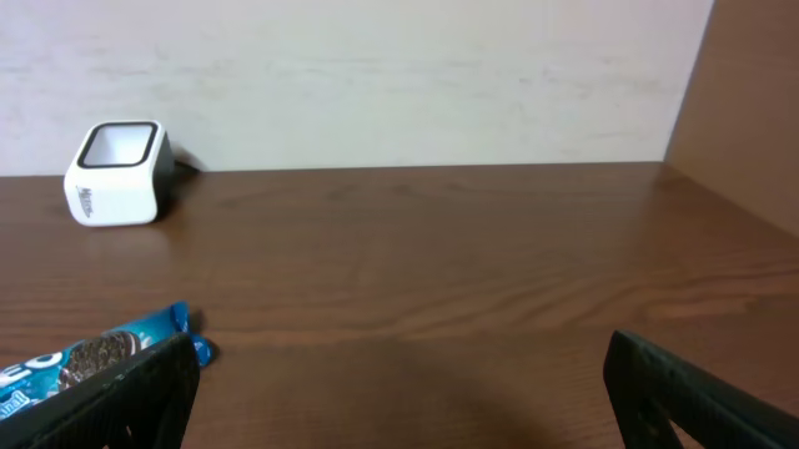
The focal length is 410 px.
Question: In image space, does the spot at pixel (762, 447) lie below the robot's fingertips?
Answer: yes

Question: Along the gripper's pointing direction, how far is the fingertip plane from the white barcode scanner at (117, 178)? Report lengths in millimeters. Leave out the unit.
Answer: 322

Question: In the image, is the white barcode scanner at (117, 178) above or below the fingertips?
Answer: above

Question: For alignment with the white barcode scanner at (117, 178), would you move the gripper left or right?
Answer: left

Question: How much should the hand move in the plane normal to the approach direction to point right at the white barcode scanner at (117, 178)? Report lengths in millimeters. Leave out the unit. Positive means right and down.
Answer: [-289, 60]

